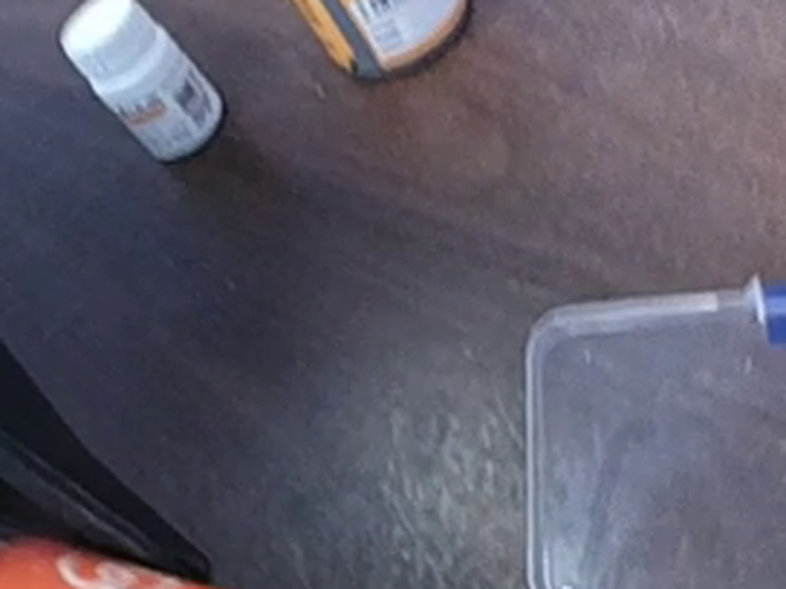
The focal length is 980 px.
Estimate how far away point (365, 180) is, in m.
0.296
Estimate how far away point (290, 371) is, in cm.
27.7
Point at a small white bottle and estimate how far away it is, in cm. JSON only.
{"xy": [125, 53], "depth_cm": 31.0}
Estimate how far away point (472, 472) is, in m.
0.235
